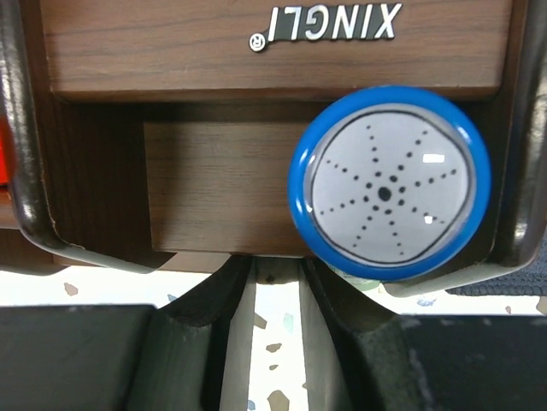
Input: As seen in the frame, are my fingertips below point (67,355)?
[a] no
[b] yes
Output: a
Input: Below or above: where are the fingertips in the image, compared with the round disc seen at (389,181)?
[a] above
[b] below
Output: b
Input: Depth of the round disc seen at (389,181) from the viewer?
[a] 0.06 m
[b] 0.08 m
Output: a
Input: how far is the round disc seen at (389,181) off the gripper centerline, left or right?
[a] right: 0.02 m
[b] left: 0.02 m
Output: a
